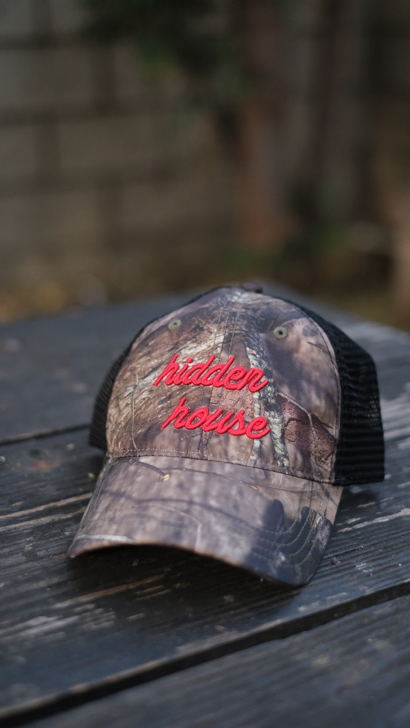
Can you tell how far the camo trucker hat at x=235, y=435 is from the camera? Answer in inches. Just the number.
25.6
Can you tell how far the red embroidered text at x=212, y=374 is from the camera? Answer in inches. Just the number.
26.4
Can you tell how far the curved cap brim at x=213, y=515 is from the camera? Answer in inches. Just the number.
24.1
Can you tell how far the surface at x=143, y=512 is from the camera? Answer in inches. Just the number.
24.3
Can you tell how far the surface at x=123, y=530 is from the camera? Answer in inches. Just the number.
23.9
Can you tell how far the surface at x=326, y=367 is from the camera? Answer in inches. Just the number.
27.0
